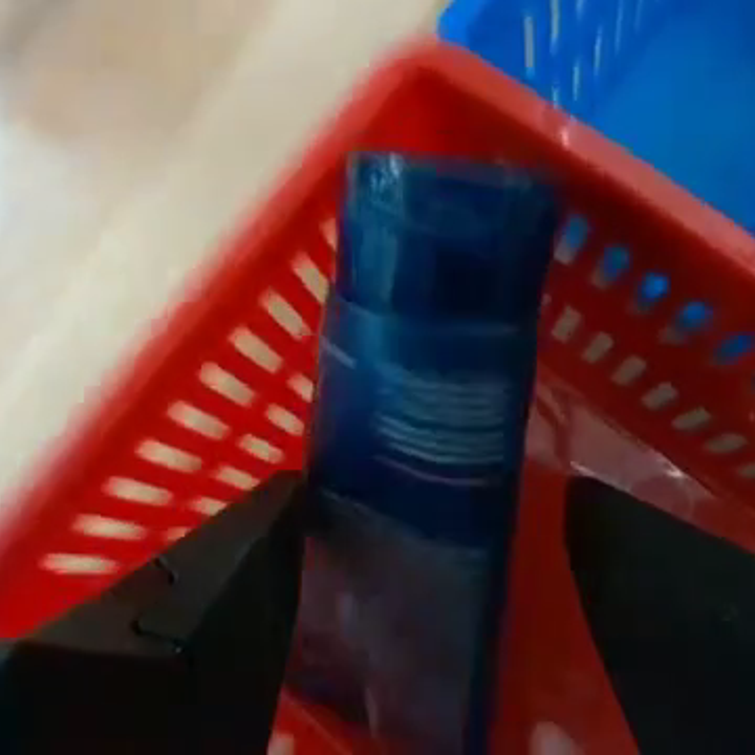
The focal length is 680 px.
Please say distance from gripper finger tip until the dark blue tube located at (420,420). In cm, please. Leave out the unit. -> 2
